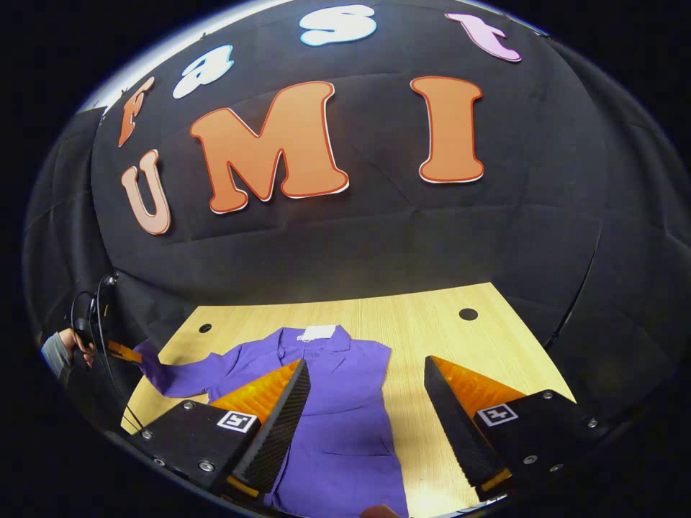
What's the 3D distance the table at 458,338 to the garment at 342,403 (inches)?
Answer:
12.7 in
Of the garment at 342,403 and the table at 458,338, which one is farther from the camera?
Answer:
the table
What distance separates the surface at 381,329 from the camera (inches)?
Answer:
22.9 in
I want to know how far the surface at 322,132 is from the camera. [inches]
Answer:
16.1 in
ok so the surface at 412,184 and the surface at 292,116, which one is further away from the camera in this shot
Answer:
the surface at 412,184
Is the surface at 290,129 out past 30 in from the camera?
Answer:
nope
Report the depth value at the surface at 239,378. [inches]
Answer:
17.4 in
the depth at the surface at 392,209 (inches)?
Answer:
20.5 in
